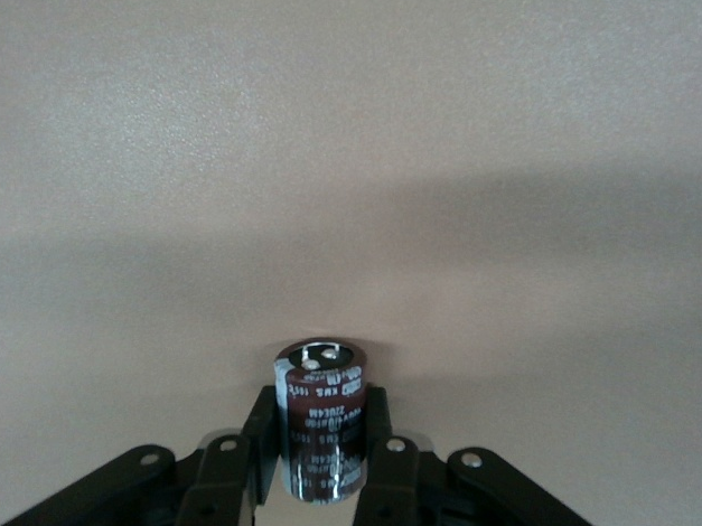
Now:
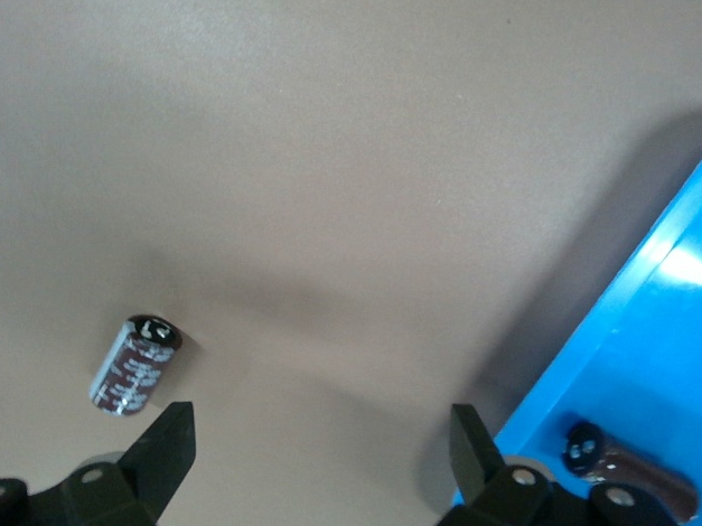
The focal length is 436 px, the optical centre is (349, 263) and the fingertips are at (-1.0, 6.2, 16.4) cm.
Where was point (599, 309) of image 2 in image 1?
out of view
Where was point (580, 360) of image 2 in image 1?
out of view
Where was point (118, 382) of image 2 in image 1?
[312, 452]
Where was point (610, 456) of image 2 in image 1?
out of view
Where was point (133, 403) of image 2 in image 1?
[349, 473]
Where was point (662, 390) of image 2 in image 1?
out of view
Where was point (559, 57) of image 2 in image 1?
out of view
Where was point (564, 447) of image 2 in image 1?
out of view
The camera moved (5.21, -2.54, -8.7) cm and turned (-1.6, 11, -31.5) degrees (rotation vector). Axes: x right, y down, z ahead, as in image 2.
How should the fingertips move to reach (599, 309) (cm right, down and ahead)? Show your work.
In image 1: out of view, so can't triangulate
Depth by eye: about 19.9 cm
Right of the camera = (x - centre x) * depth / focal length = (599 - 349) * 19.9 / 436 = 11.4 cm
Down from the camera = (y - centre y) * depth / focal length = (309 - 263) * 19.9 / 436 = 2.1 cm
From the fingertips = (right, down, depth) - fingertips = (11.4, 2.1, 19.9) - (-1.0, 6.2, 16.4) = (12.4, -4.1, 3.5) cm
Between the fingers? no
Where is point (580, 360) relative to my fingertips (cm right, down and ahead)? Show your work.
In image 1: out of view, so can't triangulate
Depth by eye: about 20.5 cm
Right of the camera = (x - centre x) * depth / focal length = (580 - 349) * 20.5 / 436 = 10.9 cm
Down from the camera = (y - centre y) * depth / focal length = (360 - 263) * 20.5 / 436 = 4.6 cm
From the fingertips = (right, down, depth) - fingertips = (10.9, 4.6, 20.5) - (-1.0, 6.2, 16.4) = (11.9, -1.6, 4.1) cm
Between the fingers? no
